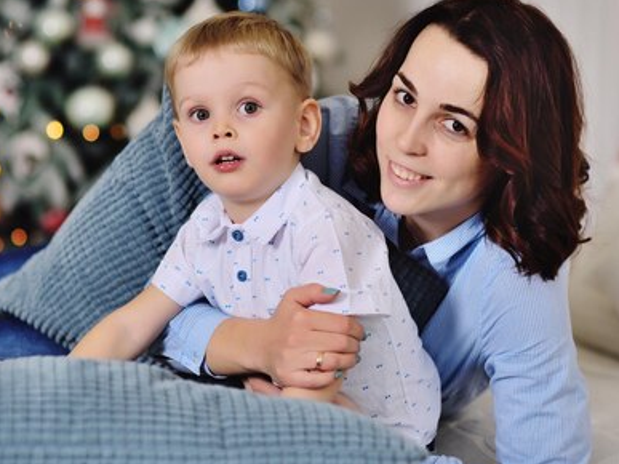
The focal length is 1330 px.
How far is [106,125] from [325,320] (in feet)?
7.78

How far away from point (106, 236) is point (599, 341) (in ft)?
3.28

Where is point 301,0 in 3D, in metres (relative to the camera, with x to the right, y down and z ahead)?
(-0.02, -0.71, 4.09)

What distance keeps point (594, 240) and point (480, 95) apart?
3.63 ft

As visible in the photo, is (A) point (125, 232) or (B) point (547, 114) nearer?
(B) point (547, 114)

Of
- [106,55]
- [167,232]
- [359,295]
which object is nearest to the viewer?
[359,295]

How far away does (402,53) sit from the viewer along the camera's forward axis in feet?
5.71

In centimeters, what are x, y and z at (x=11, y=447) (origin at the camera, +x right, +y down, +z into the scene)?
(-28, 21, 127)

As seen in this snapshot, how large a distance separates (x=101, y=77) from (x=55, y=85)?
131 mm

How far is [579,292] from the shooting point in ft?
8.26

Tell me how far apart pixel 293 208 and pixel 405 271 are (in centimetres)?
22

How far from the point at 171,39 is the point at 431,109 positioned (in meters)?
2.18

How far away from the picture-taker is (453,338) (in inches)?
67.5

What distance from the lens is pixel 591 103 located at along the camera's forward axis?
3.98 metres

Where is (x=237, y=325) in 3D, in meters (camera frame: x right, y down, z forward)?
(-0.09, 0.11, 1.63)

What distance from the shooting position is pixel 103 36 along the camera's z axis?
3.74m

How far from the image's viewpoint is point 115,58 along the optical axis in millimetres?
3652

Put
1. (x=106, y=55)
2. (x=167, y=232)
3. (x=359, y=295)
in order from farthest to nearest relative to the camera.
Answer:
(x=106, y=55) > (x=167, y=232) > (x=359, y=295)

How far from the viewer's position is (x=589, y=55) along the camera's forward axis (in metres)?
3.97

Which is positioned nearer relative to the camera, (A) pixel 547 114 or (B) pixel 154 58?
(A) pixel 547 114

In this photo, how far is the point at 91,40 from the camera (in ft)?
12.3

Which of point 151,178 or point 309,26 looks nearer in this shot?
point 151,178

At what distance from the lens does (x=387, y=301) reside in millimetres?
1544
